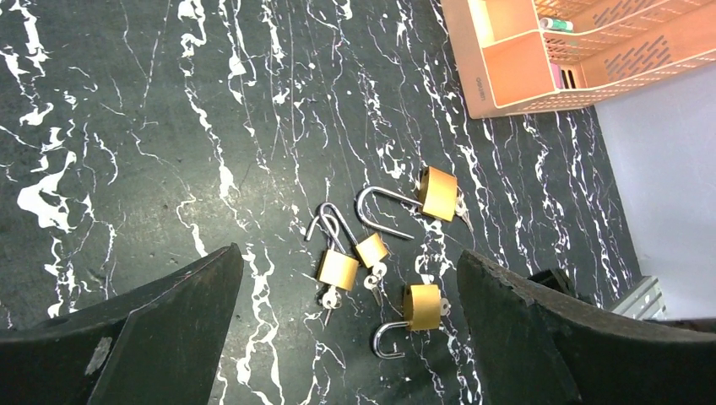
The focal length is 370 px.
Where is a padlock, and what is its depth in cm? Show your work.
Pixel: (438, 183)
Endpoints: (435, 217), (441, 172)
Apparent size = sqrt((441 - 435)^2 + (217 - 172)^2) = 45 px
Actual size ≈ 5.5 cm
Depth = focal length * actual size / apparent size = 370 * 5.5 / 45 = 45.2 cm
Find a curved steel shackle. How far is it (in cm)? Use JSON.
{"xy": [371, 189], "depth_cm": 39.0}
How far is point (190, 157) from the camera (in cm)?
30.7
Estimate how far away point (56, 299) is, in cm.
24.8
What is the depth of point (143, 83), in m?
0.295
